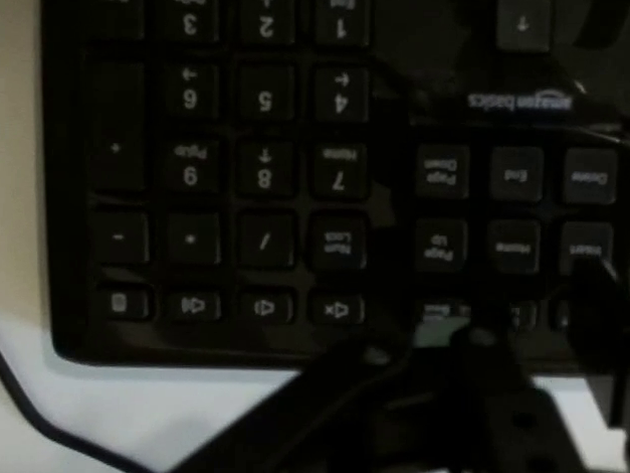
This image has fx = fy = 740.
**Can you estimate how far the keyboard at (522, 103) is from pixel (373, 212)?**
roughly 2 inches

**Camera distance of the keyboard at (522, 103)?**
roughly 7 inches

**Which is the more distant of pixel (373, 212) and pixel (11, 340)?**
pixel (11, 340)

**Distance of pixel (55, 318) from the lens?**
roughly 8 inches

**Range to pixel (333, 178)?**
roughly 8 inches

